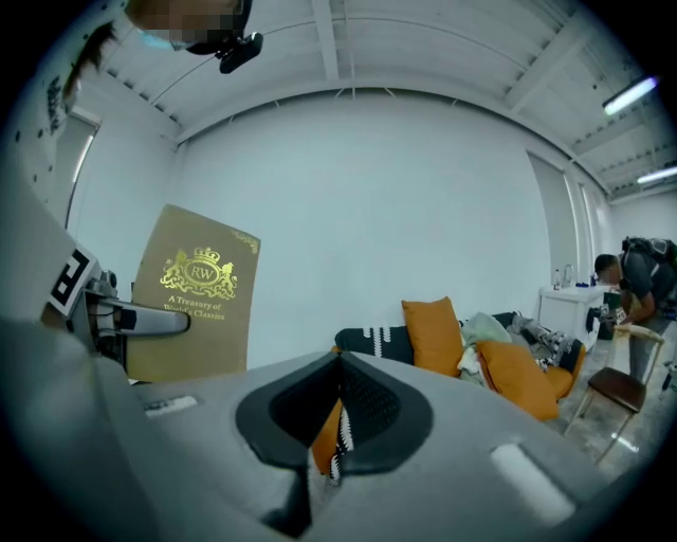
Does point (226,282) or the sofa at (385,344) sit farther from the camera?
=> sofa at (385,344)
